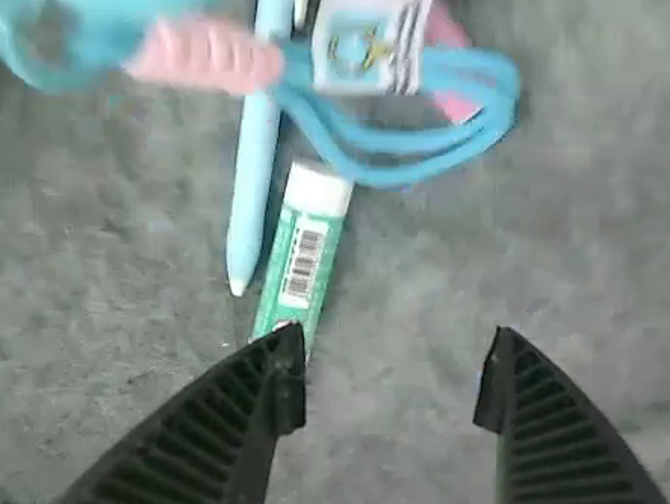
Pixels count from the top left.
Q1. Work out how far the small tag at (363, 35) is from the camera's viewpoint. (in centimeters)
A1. Approximately 20.7 cm.

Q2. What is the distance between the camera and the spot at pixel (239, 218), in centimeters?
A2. Around 22.1 cm.

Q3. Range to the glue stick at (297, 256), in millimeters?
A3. 226 mm, roughly.

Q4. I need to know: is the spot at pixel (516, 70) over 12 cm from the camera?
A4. Yes

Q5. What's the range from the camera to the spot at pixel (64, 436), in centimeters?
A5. It's about 24.4 cm away.

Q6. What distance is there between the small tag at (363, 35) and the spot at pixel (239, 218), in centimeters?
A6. It comes to 6.9 cm.

